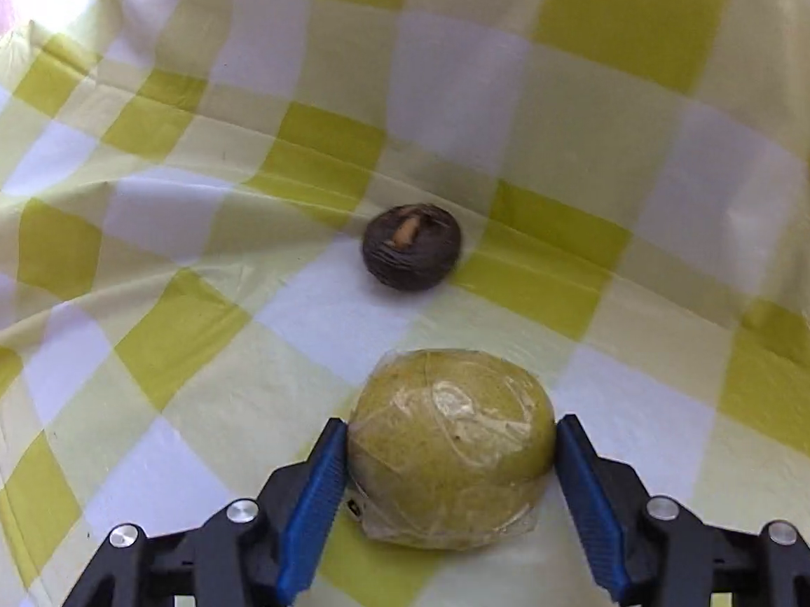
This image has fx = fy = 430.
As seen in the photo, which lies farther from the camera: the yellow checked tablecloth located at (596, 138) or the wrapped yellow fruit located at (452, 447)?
Comparing the wrapped yellow fruit located at (452, 447) and the yellow checked tablecloth located at (596, 138), the more distant object is the yellow checked tablecloth.
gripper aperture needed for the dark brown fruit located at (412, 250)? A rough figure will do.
The width of the dark brown fruit located at (412, 250) is 4 cm.
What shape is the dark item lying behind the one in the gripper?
It is roughly round, like a slightly squashed ball.
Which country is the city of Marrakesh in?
Morocco
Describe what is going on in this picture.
A gripper with two black and blue fingers is closed around a rounded, yellowish-green item covered in clear plastic. Behind it, a small dark brown round object with a lighter tan mark rests on a checked cloth in yellow-green and white.
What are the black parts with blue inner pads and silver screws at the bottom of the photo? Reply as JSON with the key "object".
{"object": "gripper fingers"}
